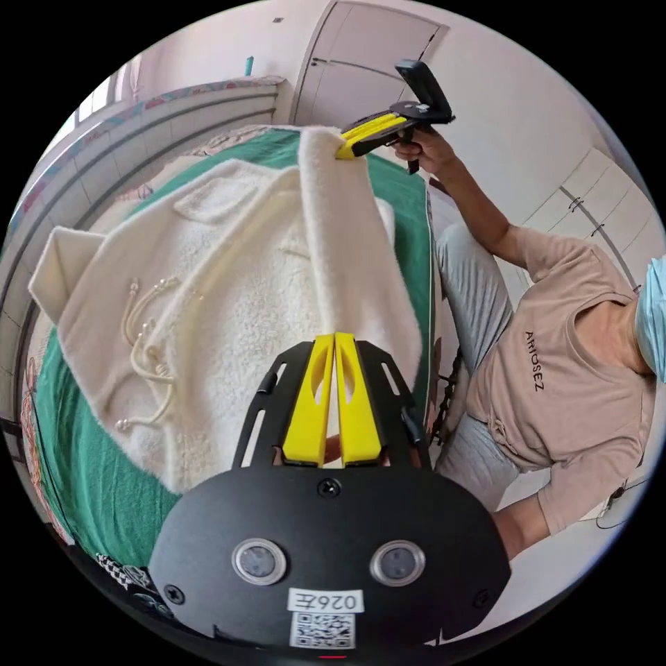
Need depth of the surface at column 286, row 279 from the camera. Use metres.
Somewhere near 0.297 metres.

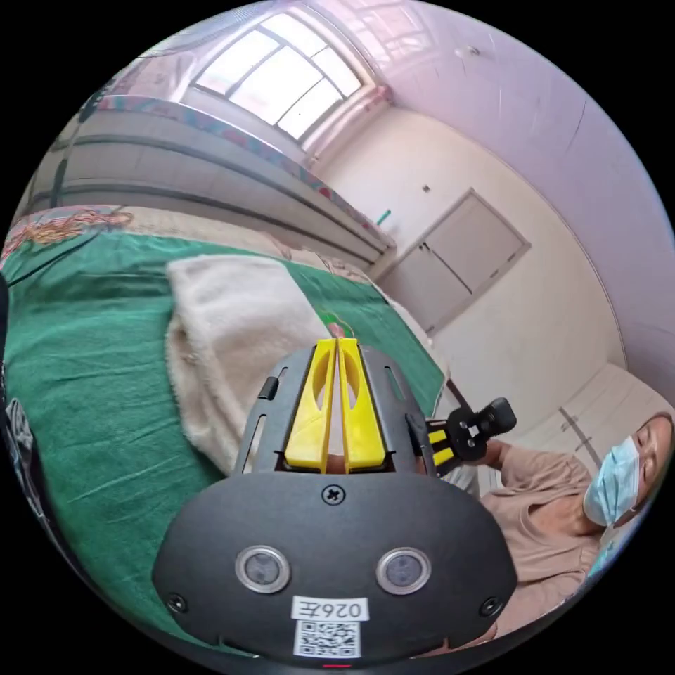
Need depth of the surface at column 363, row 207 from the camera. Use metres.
Somewhere near 2.689 metres.

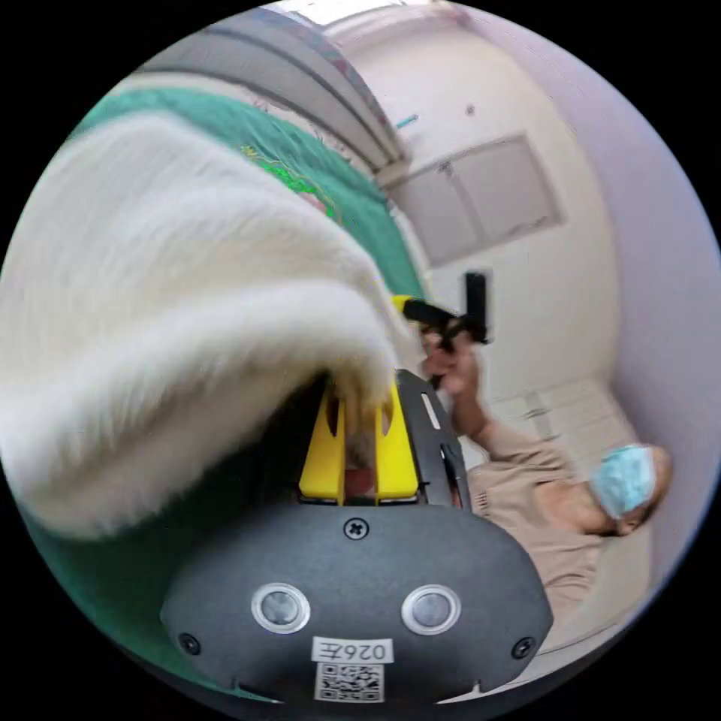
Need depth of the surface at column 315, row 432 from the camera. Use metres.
Somewhere near 0.080 metres.

